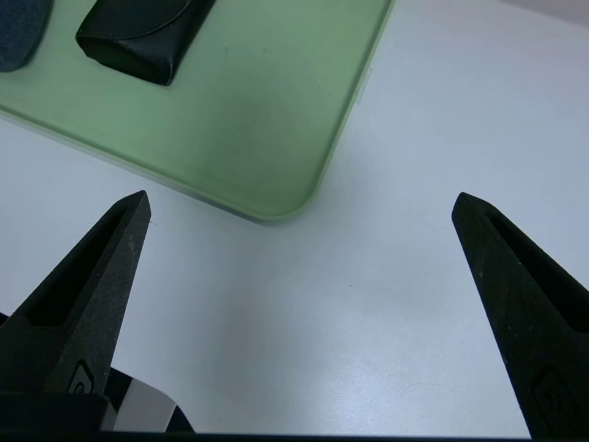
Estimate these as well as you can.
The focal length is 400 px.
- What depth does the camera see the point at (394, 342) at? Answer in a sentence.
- Measured from the camera, the point at (394, 342) is 28.3 cm away.
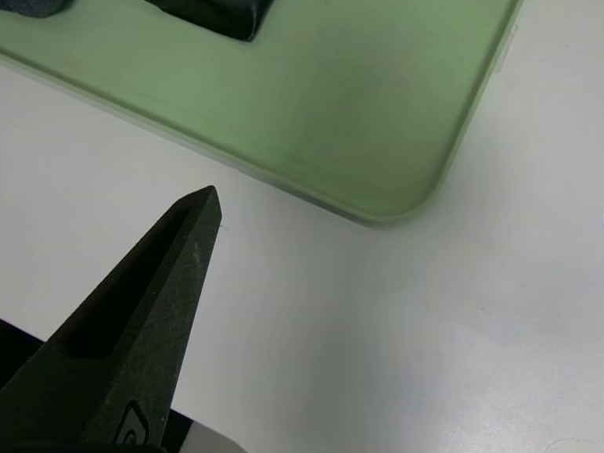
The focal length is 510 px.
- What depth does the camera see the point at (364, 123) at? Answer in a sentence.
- Measured from the camera, the point at (364, 123) is 29.3 cm away.
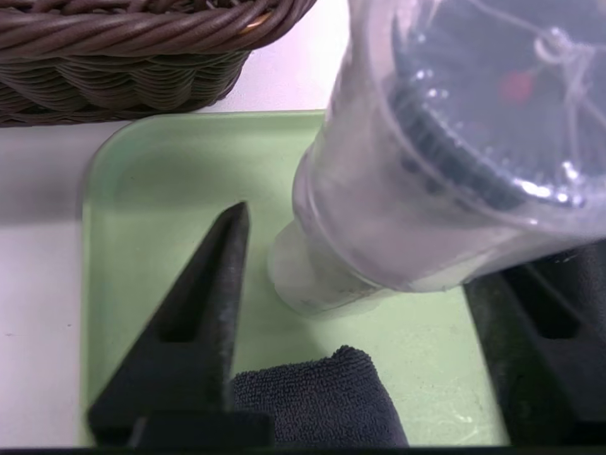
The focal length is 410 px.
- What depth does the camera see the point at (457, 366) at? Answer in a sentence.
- Measured from the camera, the point at (457, 366) is 18.0 cm away.
